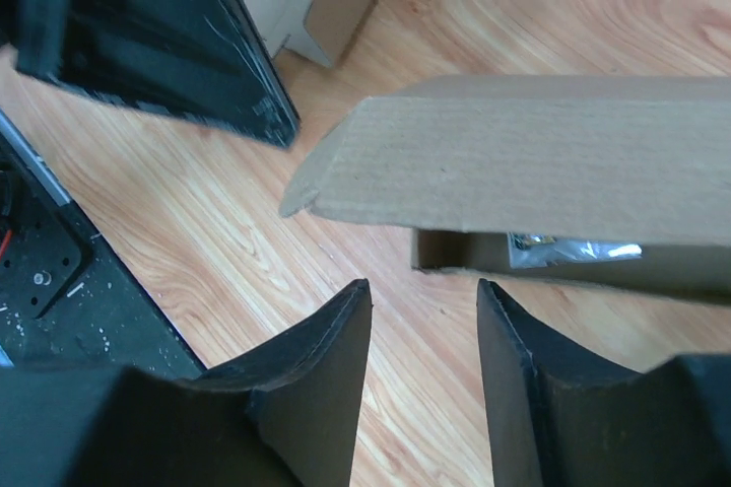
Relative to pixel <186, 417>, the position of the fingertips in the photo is higher.
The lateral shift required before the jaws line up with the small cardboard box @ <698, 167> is 68 mm right.
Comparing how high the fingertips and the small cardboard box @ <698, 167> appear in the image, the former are lower.
